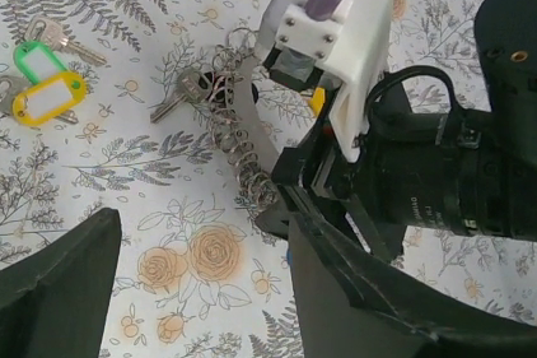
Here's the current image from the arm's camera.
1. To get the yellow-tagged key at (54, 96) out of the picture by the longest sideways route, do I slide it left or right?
right
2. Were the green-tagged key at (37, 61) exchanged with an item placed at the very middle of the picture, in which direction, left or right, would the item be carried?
left
